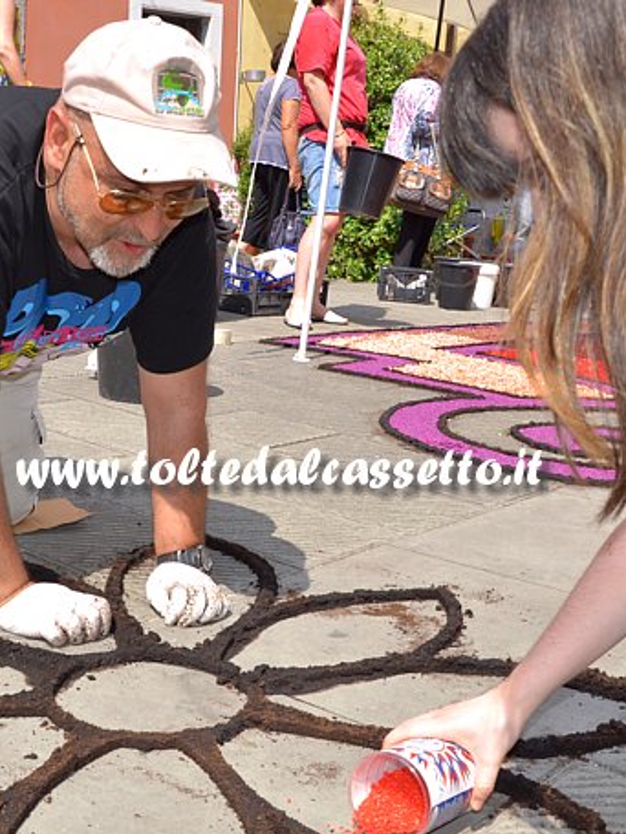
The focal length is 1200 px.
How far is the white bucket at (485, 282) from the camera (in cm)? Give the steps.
Endpoints: (489, 261), (481, 310)
Physical size ≈ 37.3 cm
Apparent size = sqrt((489 - 481)^2 + (310 - 261)^2) = 50 px
Distance = focal length * physical size / apparent size = 1200 * 37.3 / 50 = 895.2 cm
